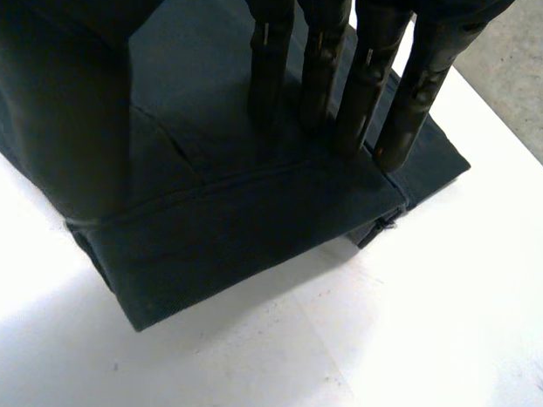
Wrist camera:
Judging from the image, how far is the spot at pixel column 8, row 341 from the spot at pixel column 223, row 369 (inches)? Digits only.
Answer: 3.6
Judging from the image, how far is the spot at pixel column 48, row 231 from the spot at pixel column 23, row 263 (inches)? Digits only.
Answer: 0.7
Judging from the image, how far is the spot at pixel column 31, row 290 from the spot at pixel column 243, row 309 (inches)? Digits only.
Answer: 3.9
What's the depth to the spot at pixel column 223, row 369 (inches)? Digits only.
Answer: 6.6
